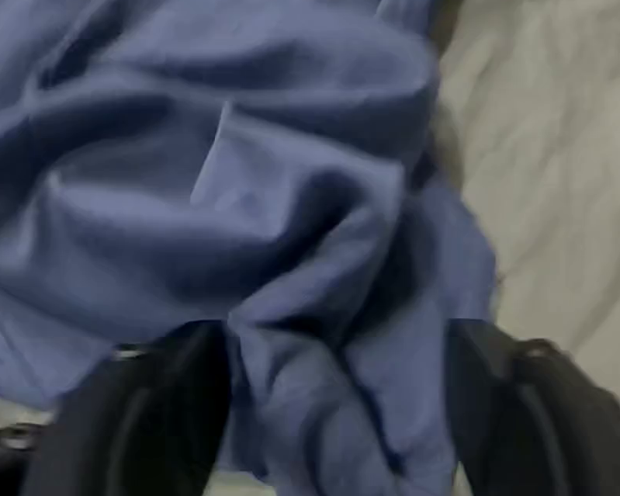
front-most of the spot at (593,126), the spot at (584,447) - the spot at (584,447)
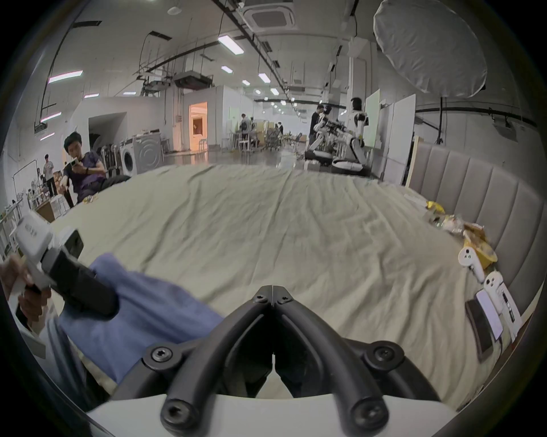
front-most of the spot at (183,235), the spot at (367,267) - the spot at (367,267)
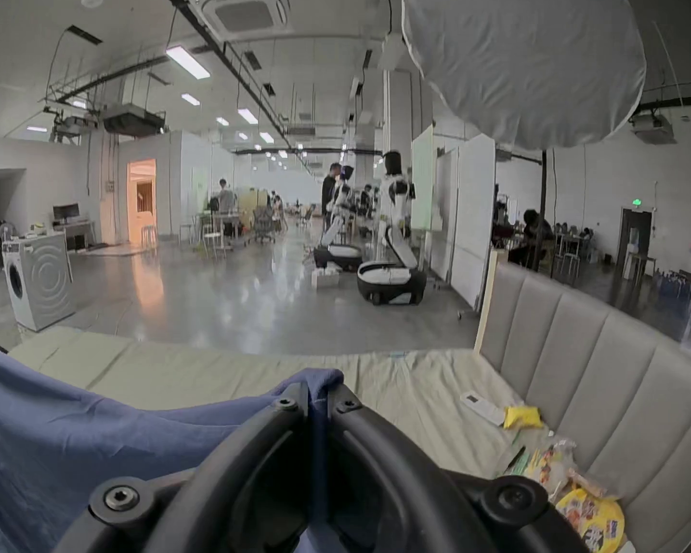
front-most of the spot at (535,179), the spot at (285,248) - the spot at (285,248)
